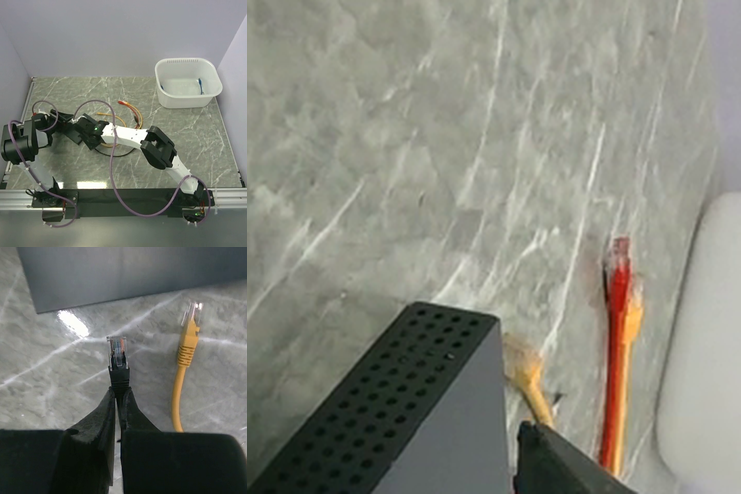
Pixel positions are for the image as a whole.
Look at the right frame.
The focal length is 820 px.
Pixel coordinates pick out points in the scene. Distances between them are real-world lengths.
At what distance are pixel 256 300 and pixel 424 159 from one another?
7.4 cm

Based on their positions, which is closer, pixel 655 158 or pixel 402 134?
pixel 402 134

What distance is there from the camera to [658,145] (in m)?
0.488

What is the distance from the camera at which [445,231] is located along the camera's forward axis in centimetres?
23.7

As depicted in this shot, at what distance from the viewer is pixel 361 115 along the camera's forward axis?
0.188 meters

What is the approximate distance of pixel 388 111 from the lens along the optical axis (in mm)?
199

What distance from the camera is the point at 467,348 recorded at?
0.642 ft

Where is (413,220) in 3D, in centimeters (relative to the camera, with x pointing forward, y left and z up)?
(21.8, 2.2, 0.7)

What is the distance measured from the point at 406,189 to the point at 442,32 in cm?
4.2

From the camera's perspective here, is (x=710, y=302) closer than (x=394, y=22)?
No

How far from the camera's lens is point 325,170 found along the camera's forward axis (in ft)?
0.580

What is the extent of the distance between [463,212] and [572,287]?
13.2 centimetres

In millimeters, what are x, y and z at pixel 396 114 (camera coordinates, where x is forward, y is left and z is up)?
(202, 24, 32)

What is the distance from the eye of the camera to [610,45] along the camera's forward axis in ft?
1.211

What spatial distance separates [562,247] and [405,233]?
13.9 centimetres

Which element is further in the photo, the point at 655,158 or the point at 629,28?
the point at 655,158

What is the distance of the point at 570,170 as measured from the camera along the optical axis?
0.341 metres
